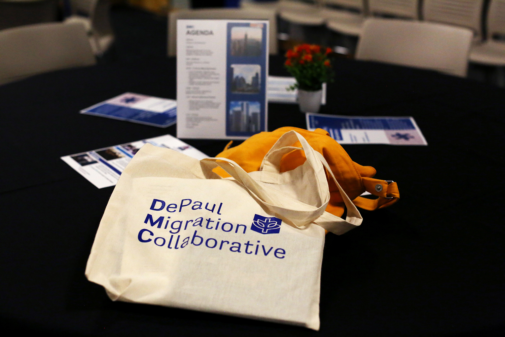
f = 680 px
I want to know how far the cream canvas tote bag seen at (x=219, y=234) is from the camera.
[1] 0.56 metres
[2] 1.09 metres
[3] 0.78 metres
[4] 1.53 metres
2
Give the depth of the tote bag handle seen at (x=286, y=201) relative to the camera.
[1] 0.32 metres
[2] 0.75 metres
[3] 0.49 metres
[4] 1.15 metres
4
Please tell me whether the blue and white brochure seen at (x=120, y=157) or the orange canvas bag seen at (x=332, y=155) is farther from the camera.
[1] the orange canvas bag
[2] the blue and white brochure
2
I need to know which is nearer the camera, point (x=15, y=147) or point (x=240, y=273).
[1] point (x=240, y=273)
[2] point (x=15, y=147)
1
